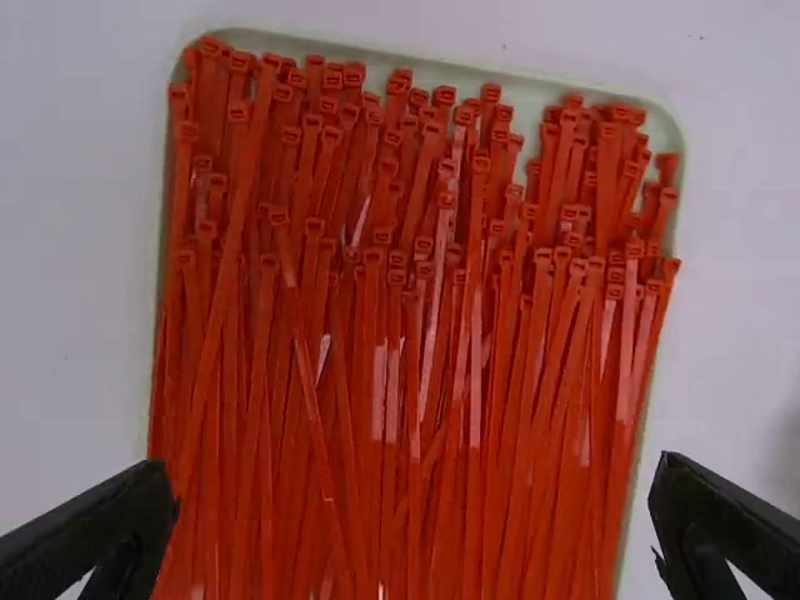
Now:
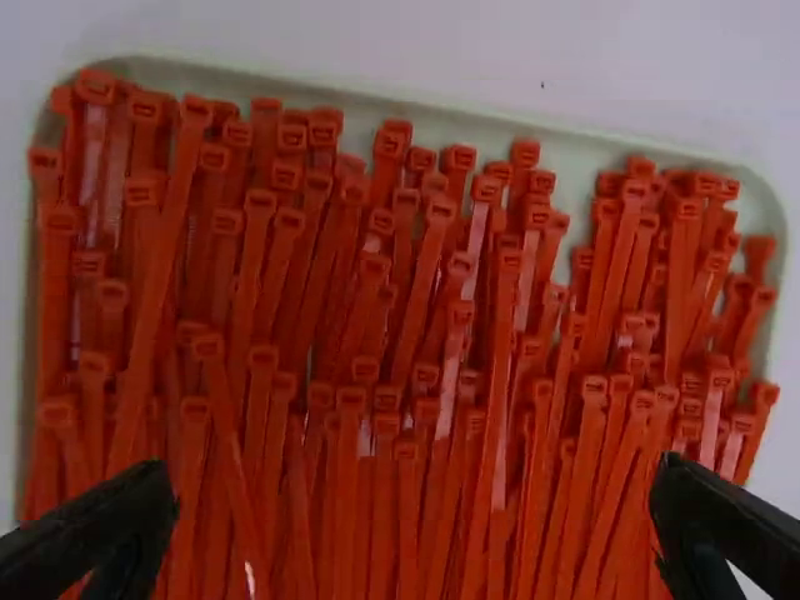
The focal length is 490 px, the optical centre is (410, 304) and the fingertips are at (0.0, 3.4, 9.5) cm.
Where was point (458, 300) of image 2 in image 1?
[445, 191]
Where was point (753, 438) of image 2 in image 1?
[663, 297]
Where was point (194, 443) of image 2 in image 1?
[268, 286]
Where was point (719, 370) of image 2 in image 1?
[633, 244]
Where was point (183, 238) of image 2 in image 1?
[262, 146]
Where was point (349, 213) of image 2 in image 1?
[370, 131]
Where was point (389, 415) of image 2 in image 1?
[398, 270]
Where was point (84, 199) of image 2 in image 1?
[200, 120]
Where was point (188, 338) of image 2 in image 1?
[264, 213]
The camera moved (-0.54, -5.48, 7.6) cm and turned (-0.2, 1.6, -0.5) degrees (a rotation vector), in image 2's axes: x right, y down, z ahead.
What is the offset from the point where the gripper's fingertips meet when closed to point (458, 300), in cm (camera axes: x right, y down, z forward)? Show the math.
In image 1: (445, 191)
Lens distortion: small
Without the rotation = (445, 191) rotated by (0.2, -1.6, 0.5) degrees = (432, 190)
Parallax in y = 190 - 300 = -110 px
Pixels from centre = 190 - 304 = -114 px
Depth = (focal length · move down - pixels from centre · move ahead) / parallax = (490 · (-5.48) - (-114) · 7.6) / (-110) = (-2685.2 - (-866.4)) / (-110) = -1818.8 / (-110) = 16.5 cm
Right of the camera = (x - centre x) · depth / focal length = (458 - 410) · 16.5 / 490 = 1.6 cm
Down from the camera = (y - centre y) · depth / focal length = (300 - 304) · 16.5 / 490 = -0.1 cm
Offset = (right, down, depth) - fingertips = (1.6, -0.1, 16.5) - (0.0, 3.4, 9.5) = (1.6, -3.5, 7.0) cm
Is that point where the fingertips would close? no
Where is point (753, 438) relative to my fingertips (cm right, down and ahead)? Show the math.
In image 1: (663, 297)
Lens distortion: small
Without the rotation = (663, 297) rotated by (0.2, -1.6, 0.5) degrees = (646, 298)
Parallax in y = 298 - 438 = -140 px
Pixels from centre = 298 - 304 = -6 px
Depth = (focal length · move down - pixels from centre · move ahead) / parallax = (490 · (-5.48) - (-6) · 7.6) / (-140) = (-2685.2 - (-45.6)) / (-140) = -2639.6 / (-140) = 18.9 cm
Right of the camera ≈ 13.4 cm
Down from the camera ≈ 5.2 cm
Offset = (right, down, depth) - fingertips = (13.4, 5.2, 18.9) - (0.0, 3.4, 9.5) = (13.4, 1.8, 9.4) cm
Is that point where the fingertips would close? no
